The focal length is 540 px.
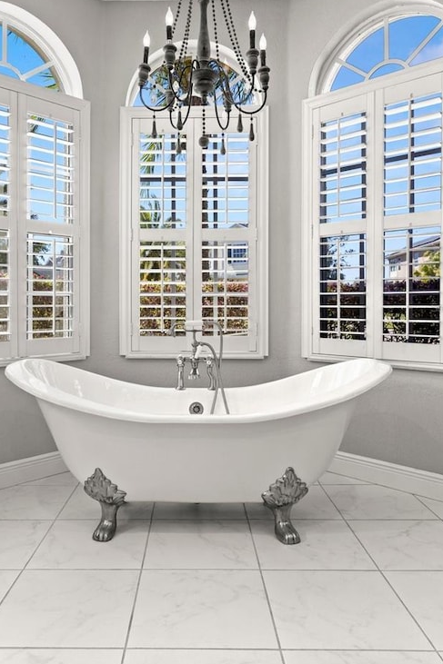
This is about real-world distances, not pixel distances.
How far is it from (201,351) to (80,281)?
3.00ft

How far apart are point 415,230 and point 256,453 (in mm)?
1618

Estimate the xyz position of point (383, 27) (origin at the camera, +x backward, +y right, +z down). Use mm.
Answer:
(-3282, 991, -1869)

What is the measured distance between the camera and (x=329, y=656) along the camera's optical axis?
171cm

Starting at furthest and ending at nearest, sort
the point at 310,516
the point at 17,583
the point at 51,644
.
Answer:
the point at 310,516 > the point at 17,583 > the point at 51,644

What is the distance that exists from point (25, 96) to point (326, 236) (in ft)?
6.70

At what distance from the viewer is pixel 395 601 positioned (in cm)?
203

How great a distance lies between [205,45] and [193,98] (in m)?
1.46

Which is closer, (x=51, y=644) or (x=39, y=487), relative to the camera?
(x=51, y=644)

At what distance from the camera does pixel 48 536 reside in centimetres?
250

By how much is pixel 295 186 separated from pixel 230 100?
4.50 feet

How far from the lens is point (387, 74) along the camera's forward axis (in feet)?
10.5

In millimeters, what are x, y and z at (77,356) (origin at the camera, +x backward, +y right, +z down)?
(-3479, -936, 158)

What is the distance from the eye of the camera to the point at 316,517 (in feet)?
9.15

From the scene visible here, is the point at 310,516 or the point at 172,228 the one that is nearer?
the point at 310,516

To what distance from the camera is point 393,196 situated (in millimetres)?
3177

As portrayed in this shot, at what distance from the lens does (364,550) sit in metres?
2.44

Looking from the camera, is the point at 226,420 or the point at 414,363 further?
the point at 414,363

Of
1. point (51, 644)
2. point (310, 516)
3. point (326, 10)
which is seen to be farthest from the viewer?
point (326, 10)

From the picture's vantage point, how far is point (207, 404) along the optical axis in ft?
9.83

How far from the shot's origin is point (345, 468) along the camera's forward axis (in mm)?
3471

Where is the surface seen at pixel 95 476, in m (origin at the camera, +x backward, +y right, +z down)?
(-2.45, -0.57, 0.65)

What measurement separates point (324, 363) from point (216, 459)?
136 centimetres
